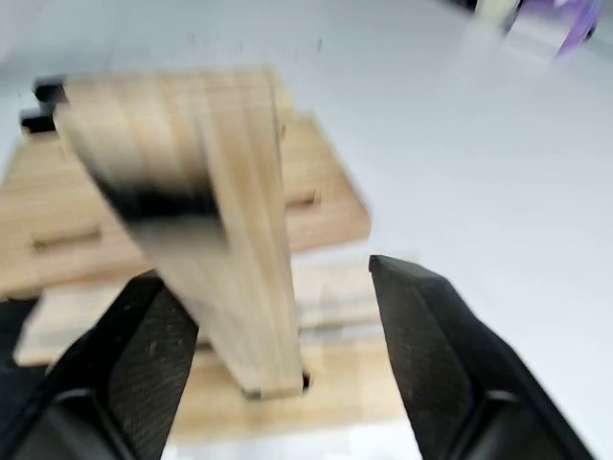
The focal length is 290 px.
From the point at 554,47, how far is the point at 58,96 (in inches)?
25.86

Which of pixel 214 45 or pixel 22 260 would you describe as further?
pixel 214 45

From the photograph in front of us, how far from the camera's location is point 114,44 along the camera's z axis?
0.355m

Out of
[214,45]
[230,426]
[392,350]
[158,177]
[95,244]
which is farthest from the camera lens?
[214,45]

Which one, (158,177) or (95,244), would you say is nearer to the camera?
(158,177)

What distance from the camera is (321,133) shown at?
0.227m

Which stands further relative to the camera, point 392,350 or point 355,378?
point 355,378

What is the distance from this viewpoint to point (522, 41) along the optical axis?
0.447 meters

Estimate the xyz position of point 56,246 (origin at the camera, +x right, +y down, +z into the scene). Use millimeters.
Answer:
(-131, 0, 156)

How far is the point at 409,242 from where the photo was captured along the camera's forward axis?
0.191 meters

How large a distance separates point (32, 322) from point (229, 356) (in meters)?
0.109

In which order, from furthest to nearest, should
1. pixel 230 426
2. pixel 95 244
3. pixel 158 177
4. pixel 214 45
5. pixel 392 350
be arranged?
pixel 214 45
pixel 95 244
pixel 230 426
pixel 392 350
pixel 158 177

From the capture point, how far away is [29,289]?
0.144m

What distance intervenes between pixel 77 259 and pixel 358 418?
0.159 metres

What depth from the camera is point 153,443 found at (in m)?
0.065

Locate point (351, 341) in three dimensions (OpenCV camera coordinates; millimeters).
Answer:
(24, 48, 146)

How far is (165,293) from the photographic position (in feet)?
0.227

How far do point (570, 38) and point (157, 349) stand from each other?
0.692 meters

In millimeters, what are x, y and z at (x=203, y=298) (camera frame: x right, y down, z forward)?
(-24, 13, 72)

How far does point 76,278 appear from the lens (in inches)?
5.72

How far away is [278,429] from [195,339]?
62mm

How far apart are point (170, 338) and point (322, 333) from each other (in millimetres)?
90

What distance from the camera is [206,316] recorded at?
77 mm
